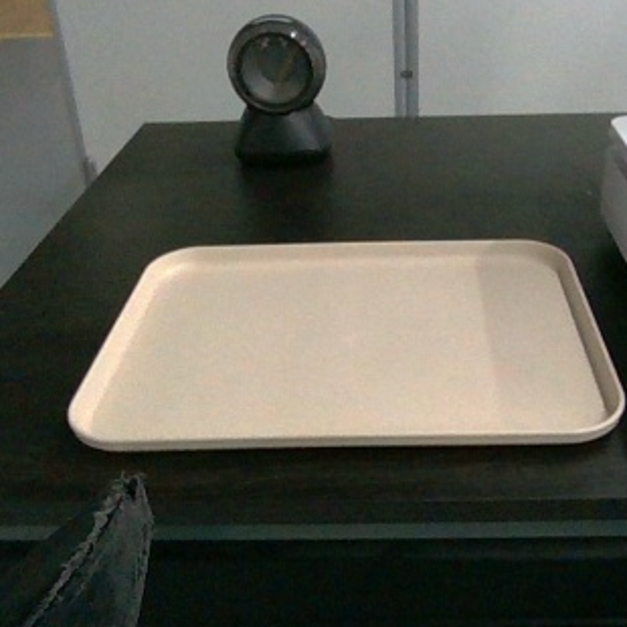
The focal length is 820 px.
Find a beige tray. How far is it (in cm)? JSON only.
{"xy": [393, 344], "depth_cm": 50.7}
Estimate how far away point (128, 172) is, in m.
0.772
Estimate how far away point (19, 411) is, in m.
0.463
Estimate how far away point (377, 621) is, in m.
0.426
